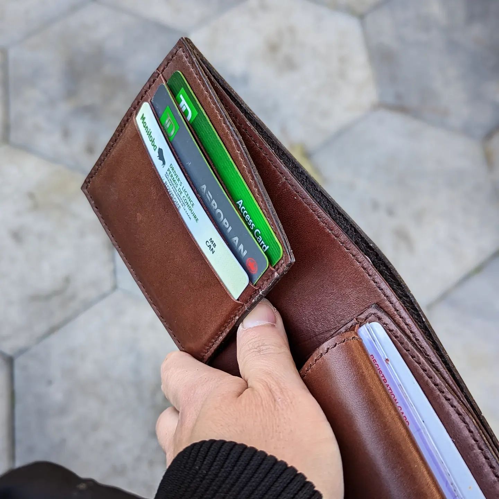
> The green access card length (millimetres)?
82 mm
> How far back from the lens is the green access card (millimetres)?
267 mm
